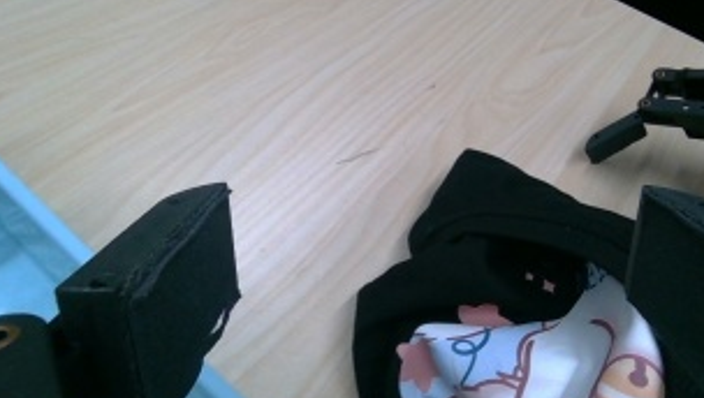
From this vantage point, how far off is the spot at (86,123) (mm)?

317mm

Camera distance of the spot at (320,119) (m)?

0.338m

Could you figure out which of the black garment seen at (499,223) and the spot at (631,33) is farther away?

The spot at (631,33)

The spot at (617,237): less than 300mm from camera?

Yes

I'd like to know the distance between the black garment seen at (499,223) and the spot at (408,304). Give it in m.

0.053m

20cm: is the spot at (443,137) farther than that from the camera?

Yes

